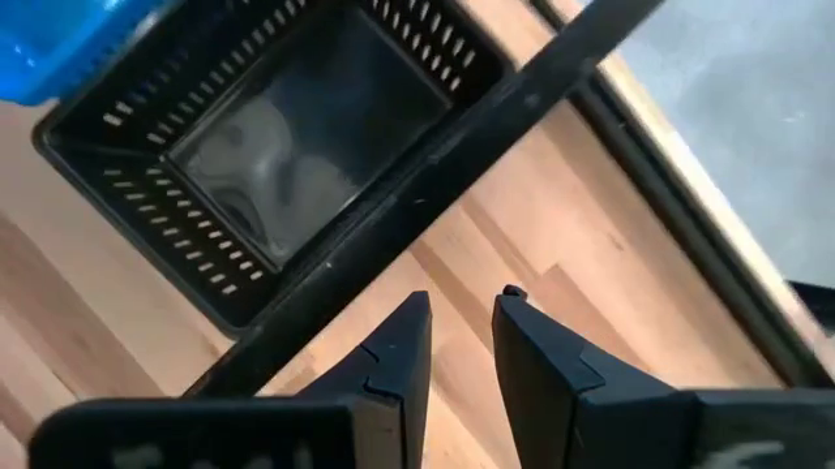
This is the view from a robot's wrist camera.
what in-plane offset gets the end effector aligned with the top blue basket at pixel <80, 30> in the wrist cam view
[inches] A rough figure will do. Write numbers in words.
Left by six inches / up by three inches
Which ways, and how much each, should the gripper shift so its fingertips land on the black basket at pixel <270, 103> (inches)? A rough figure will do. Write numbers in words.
Left by four inches / up by two inches / forward by seven inches
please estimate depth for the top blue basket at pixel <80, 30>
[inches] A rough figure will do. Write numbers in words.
Six inches
